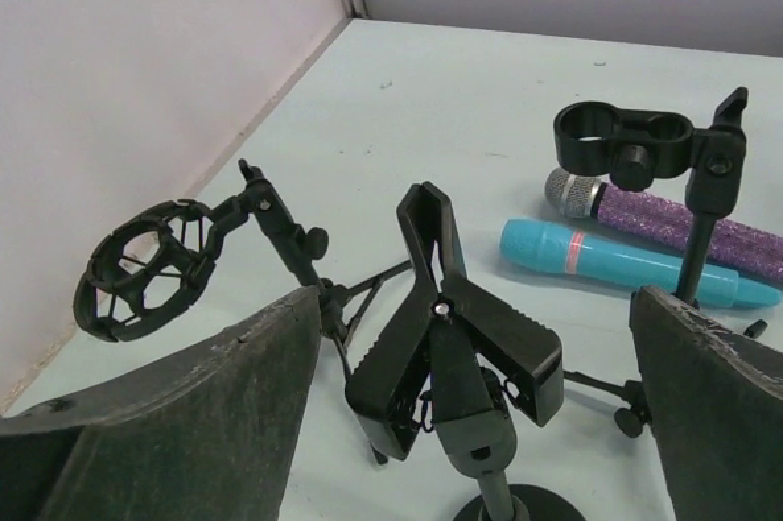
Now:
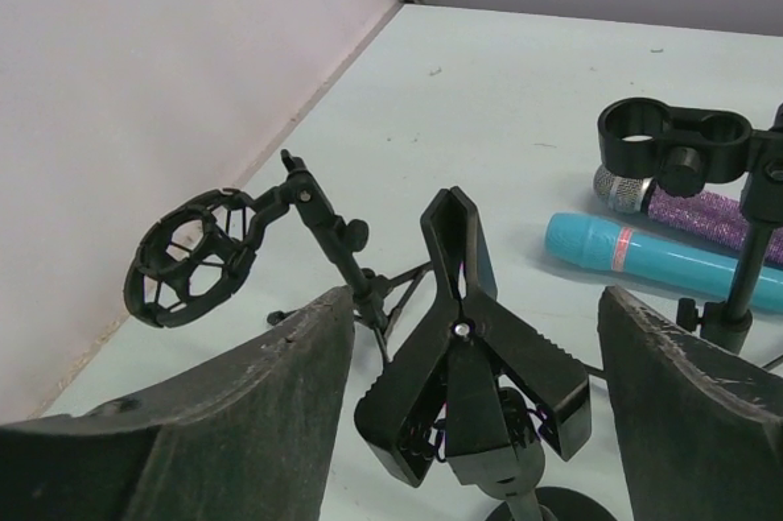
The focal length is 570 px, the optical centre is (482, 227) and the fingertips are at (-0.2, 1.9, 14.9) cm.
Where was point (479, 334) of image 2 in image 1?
[459, 311]
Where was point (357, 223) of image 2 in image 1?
[316, 231]
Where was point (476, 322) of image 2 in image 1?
[454, 301]
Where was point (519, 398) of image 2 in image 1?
[494, 375]
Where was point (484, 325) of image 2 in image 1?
[462, 303]
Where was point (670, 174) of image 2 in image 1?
[622, 170]
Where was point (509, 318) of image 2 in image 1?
[485, 296]
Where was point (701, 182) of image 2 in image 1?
[650, 177]
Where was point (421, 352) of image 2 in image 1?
[405, 331]
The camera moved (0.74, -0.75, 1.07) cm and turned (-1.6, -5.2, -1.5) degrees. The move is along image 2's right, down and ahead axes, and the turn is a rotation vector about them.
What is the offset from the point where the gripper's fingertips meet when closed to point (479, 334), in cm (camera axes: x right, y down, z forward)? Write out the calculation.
Match in image 1: (459, 311)
Lens distortion: small
Without the rotation = (459, 311) rotated by (1.6, 5.2, 1.5) degrees = (509, 295)
Disparity in y = 295 − 334 = -39 px
Pixels from centre = 295 − 227 = 68 px
Depth = (focal length × move down − pixels from centre × move ahead) ÷ disparity = (570 × (-0.75) − 68 × 1.07) ÷ (-39) = (-427.5 − 72.76) ÷ (-39) = -500.26 ÷ (-39) = 12.8 cm
Right of the camera = (x − centre x) × depth ÷ focal length = (479 − 482) × 12.8 ÷ 570 = -0.1 cm
Down from the camera = (y − centre y) × depth ÷ focal length = (334 − 227) × 12.8 ÷ 570 = 2.4 cm
From the fingertips = (right, down, depth) − fingertips = (-0.1, 2.4, 12.8) − (-0.2, 1.9, 14.9) = (0.1, 0.5, -2.1) cm
If I closed now, would that point be between the fingertips? maybe
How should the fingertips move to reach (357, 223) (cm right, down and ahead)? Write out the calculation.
Match in image 1: (316, 231)
Lens distortion: small
Without the rotation = (316, 231) rotated by (1.6, 5.2, 1.5) degrees = (371, 212)
Disparity in x = 371 − 357 = 14 px
Pixels from centre = 371 − 482 = -111 px
Depth = (focal length × move right − pixels from centre × move ahead) ÷ disparity = (570 × 0.74 − (-111) × 1.07) ÷ 14 = (421.8 − (-118.77)) ÷ 14 = 540.57 ÷ 14 = 38.6 cm
Right of the camera = (x − centre x) × depth ÷ focal length = (357 − 482) × 38.6 ÷ 570 = -8.5 cm
Down from the camera = (y − centre y) × depth ÷ focal length = (223 − 227) × 38.6 ÷ 570 = -0.3 cm
From the fingertips = (right, down, depth) − fingertips = (-8.5, -0.3, 38.6) − (-0.2, 1.9, 14.9) = (-8.3, -2.2, 23.7) cm
If I closed now, would that point be between the fingertips? no
